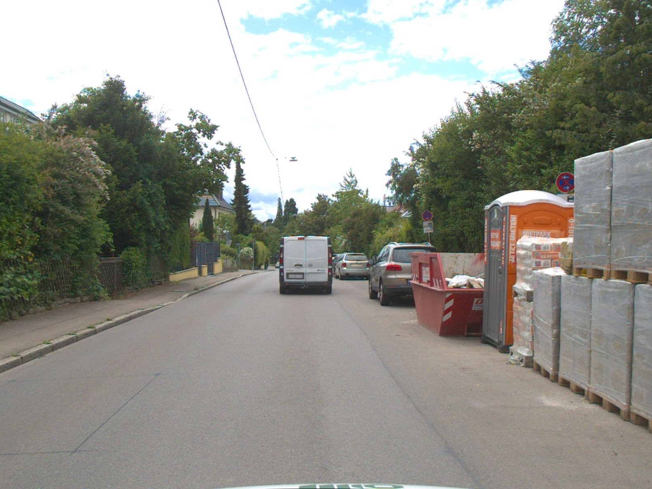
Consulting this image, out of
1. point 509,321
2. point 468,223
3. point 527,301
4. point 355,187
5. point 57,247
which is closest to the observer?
point 527,301

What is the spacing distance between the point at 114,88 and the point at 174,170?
358cm

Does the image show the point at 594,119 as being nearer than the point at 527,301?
No

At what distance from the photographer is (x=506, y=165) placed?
18.5 meters

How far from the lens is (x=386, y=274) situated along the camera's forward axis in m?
17.8

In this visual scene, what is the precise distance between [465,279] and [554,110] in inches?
180

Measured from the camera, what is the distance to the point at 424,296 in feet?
42.9

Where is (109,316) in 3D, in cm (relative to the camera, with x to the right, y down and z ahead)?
(-483, 152, 1462)

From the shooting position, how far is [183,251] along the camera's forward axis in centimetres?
3312

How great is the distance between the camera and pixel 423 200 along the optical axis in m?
29.8

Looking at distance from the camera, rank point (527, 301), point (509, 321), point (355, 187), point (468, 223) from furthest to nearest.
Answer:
point (355, 187) → point (468, 223) → point (509, 321) → point (527, 301)

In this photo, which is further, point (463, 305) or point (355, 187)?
point (355, 187)

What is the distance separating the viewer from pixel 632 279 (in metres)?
6.16

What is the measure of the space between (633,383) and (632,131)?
7935 mm

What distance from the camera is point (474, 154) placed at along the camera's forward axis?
21.4 meters

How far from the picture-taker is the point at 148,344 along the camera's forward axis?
422 inches

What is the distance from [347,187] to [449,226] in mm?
51972

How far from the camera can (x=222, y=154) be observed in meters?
27.2

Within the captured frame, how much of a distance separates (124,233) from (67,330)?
454 inches

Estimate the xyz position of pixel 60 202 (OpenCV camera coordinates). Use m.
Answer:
(-6.14, -0.93, 15.14)

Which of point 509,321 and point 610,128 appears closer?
point 509,321

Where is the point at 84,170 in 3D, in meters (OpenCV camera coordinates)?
(-5.88, -1.71, 15.96)

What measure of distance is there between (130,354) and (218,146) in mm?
18827
